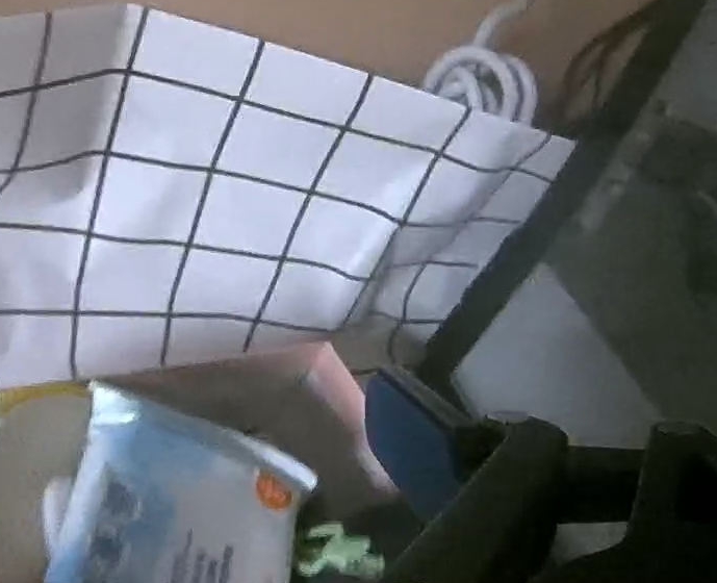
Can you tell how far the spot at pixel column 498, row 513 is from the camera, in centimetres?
8.2
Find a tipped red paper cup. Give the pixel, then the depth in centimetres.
Not in the image
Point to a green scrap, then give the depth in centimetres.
column 337, row 550, 26.2 centimeters
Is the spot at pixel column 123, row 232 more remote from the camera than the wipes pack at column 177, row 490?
Yes
